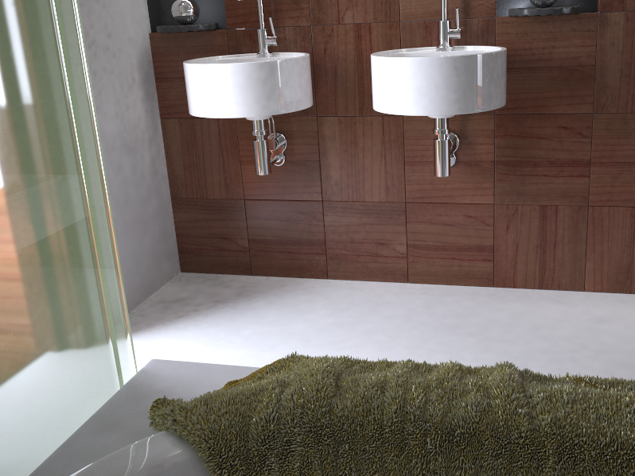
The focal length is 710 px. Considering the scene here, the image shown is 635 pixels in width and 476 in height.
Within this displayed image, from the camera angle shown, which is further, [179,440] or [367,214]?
[367,214]

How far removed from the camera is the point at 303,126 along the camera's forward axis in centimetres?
257

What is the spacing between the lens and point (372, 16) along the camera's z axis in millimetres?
2368

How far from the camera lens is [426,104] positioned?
2.00m

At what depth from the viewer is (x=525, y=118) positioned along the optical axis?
2.33 m

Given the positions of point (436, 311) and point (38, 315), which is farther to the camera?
point (436, 311)

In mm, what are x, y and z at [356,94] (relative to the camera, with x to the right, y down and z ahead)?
(139, -505, 2472)

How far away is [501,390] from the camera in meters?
0.94

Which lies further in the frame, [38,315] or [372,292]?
[372,292]

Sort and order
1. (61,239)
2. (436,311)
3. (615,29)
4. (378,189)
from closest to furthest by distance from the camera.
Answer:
(61,239), (615,29), (436,311), (378,189)

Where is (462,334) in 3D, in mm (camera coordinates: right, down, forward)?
(460, 308, 2225)

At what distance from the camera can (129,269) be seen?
8.42 ft

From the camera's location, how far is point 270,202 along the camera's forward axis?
2.71 metres

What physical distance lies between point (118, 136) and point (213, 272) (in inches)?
27.5

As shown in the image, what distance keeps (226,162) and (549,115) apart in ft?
3.92

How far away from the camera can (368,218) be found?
261cm

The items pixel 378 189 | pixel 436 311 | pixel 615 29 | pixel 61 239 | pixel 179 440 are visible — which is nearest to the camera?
pixel 179 440

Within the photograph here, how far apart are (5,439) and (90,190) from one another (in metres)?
0.37

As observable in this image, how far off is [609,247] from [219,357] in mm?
1364

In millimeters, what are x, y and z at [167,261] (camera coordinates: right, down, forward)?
(-591, 91, 2826)

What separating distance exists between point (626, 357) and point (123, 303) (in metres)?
1.49

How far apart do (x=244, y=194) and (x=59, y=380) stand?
5.68 ft

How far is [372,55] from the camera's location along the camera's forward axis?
2129 millimetres
